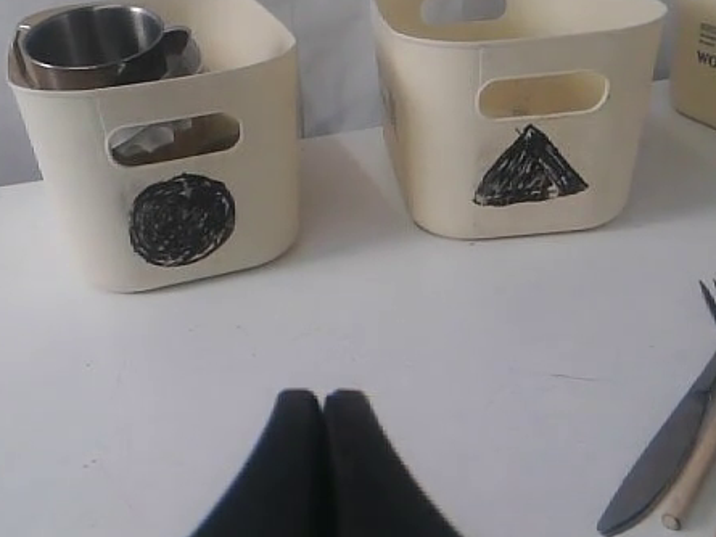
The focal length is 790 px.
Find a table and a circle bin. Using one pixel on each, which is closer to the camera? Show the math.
Table: at (41, 418), depth ≈ 42.1 cm
Circle bin: at (177, 161), depth ≈ 47.4 cm
Comparison: 42.1 < 47.4
Closer: table
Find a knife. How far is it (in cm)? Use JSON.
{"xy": [676, 446], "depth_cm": 36.7}
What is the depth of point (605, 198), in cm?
52.9
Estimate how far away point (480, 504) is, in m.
0.347
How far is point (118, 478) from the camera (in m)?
0.377
